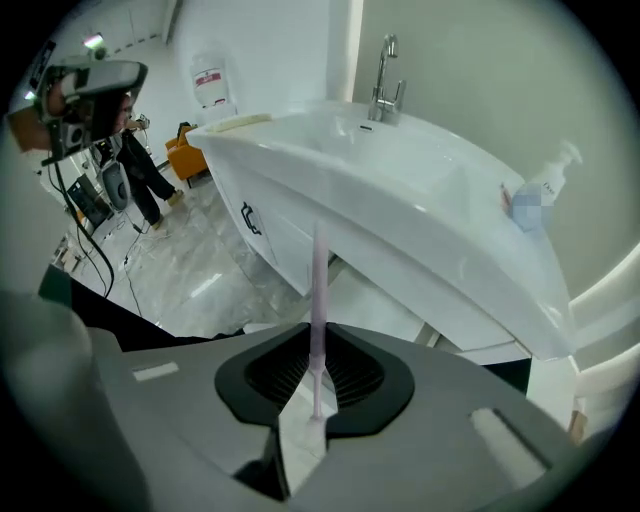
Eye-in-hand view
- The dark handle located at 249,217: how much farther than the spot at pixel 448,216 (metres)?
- 0.370 meters
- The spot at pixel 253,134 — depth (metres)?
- 0.381 meters
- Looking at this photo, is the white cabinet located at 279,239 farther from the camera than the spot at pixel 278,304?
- no
